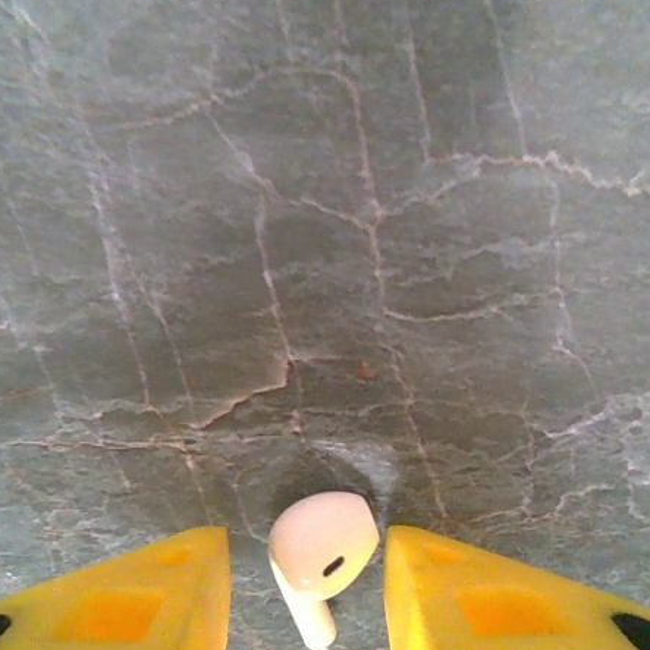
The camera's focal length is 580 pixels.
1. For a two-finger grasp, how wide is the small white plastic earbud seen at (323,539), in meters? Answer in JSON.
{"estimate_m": 0.014}
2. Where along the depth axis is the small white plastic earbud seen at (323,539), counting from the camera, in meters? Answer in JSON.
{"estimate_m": 0.087}
